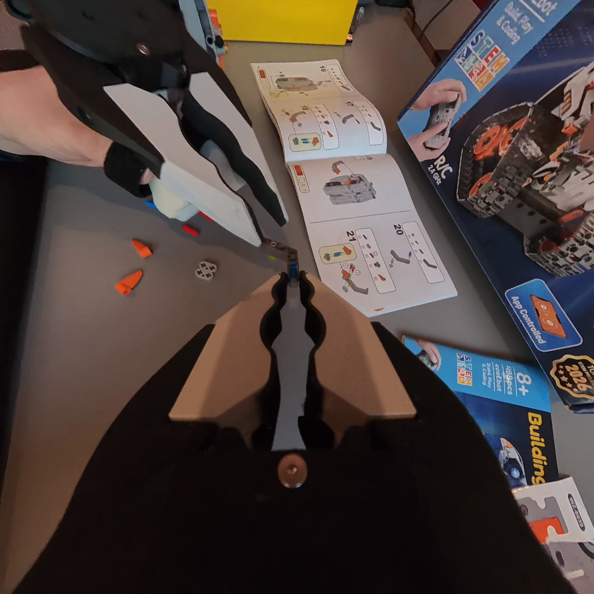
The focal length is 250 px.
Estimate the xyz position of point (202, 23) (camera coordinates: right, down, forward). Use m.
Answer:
(-0.082, -0.236, 0.215)

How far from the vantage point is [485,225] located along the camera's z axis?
221 millimetres

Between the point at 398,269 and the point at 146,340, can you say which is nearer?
the point at 146,340

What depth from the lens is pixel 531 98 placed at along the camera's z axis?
0.628 feet

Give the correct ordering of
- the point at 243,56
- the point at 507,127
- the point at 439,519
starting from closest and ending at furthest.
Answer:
1. the point at 439,519
2. the point at 507,127
3. the point at 243,56

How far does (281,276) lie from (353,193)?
179mm

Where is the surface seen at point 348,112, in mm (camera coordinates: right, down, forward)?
(59, -214, 289)

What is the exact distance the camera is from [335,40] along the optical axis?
367mm

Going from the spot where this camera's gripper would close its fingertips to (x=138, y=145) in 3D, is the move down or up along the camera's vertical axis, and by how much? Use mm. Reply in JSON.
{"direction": "up", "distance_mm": 60}

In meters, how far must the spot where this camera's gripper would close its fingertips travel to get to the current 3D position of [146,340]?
0.131

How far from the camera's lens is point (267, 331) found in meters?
0.098

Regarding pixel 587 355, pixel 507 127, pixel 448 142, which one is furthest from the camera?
pixel 448 142

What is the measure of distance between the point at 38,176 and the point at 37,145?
94 millimetres

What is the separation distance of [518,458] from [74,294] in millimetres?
368

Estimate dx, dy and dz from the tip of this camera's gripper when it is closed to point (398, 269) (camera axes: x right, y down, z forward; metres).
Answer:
(0.100, -0.014, 0.088)

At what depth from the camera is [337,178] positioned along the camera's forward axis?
26.4cm

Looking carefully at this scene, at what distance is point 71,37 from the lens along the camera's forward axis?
0.370 feet

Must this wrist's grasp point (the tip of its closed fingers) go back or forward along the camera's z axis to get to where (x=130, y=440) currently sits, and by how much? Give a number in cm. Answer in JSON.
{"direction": "back", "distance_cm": 9.4}

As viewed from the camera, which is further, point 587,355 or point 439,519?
point 587,355

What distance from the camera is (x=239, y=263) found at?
226mm

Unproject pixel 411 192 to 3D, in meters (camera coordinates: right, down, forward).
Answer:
(0.129, -0.117, 0.281)

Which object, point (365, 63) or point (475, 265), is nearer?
point (475, 265)

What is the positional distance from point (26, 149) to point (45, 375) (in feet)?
0.528

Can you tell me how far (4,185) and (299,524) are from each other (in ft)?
1.044

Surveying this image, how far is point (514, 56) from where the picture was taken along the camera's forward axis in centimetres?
19.8

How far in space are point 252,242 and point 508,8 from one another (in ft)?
0.926

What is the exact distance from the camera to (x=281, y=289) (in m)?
0.127
